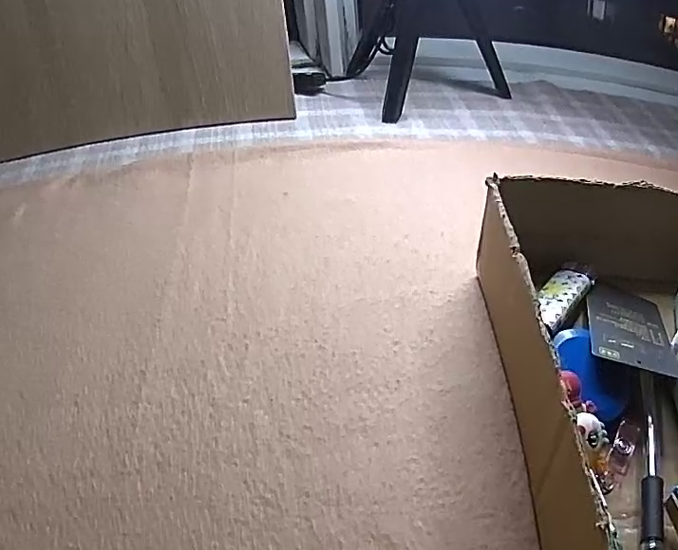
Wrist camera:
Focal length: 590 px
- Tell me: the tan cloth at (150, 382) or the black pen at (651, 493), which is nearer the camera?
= black pen
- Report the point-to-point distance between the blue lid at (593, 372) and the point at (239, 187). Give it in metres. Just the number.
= 0.268
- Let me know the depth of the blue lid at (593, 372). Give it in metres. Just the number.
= 0.262
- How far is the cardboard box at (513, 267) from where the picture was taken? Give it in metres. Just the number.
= 0.266
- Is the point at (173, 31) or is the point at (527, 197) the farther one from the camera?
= point at (173, 31)
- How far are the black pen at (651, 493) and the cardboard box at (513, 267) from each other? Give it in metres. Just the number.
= 0.119
